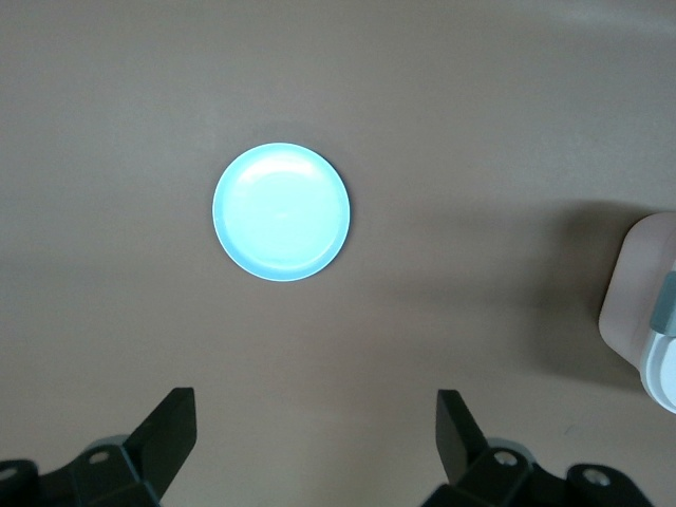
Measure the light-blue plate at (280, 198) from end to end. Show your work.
Physical span ≈ 18.6 cm
Endpoints: (212, 211), (349, 211)
Span in the image = 349 - 212 = 137 px
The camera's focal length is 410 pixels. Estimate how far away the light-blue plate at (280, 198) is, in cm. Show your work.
Distance from the camera = focal length · physical span / span in the image = 410 · 18.6 / 137 = 55.7 cm
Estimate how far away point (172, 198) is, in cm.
57.1
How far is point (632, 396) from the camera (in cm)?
59.4
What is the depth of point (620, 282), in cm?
52.4
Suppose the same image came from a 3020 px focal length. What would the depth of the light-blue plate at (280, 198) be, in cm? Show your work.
Distance from the camera = focal length · physical span / span in the image = 3020 · 18.6 / 137 = 410.0 cm
